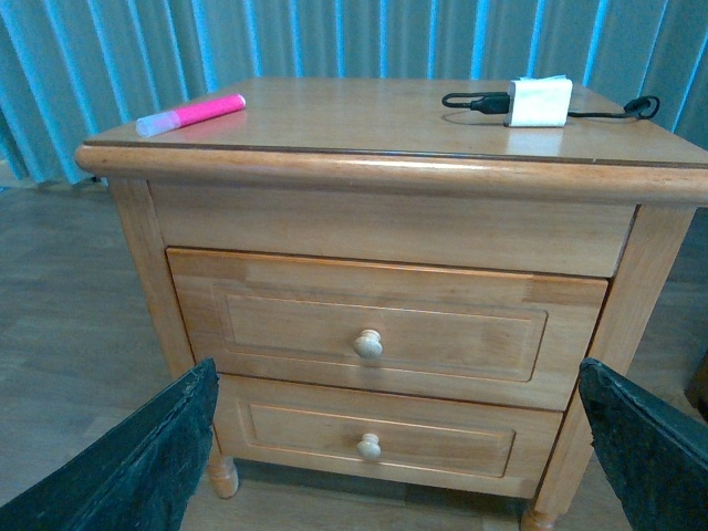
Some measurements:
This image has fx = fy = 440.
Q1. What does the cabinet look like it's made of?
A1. Wood.

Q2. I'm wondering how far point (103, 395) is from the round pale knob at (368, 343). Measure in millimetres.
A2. 645

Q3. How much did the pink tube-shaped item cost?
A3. Can't tell from the photo.

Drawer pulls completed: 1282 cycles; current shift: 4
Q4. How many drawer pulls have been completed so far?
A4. 1282 cycles.

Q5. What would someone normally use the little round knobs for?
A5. They are gripped to pull the drawers open or push them shut.

